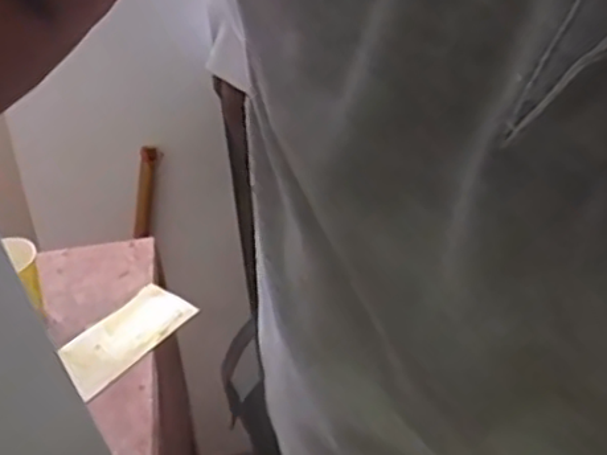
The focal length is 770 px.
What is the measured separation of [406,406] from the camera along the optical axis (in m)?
0.341

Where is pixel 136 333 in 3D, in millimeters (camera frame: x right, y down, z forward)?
(-179, 114, 826)

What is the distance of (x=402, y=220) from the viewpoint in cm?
28.1

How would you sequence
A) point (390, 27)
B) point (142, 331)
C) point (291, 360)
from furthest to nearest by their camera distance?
point (142, 331), point (291, 360), point (390, 27)

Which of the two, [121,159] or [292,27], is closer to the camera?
[292,27]

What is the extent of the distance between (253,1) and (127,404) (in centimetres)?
54.8

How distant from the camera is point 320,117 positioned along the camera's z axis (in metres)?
0.279

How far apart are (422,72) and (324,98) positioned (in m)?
0.043

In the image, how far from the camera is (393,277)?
29.7cm

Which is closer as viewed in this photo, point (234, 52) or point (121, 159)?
point (234, 52)

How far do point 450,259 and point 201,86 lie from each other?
108.1 centimetres

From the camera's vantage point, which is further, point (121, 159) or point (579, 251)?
point (121, 159)

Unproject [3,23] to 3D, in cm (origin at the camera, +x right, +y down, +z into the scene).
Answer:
(-14.2, -9.7, 36.3)

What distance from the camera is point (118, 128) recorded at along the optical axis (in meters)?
1.261

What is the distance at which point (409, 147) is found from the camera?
10.28 inches

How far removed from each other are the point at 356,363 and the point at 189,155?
102.4 centimetres

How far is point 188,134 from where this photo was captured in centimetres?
132.5

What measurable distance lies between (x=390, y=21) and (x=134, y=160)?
1101 mm

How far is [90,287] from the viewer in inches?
35.22

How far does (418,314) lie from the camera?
30.0 cm

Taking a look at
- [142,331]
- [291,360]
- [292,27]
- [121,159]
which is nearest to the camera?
[292,27]

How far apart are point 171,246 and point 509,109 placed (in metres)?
1.167

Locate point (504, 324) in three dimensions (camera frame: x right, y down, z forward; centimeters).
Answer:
(7.3, 3.5, 28.2)
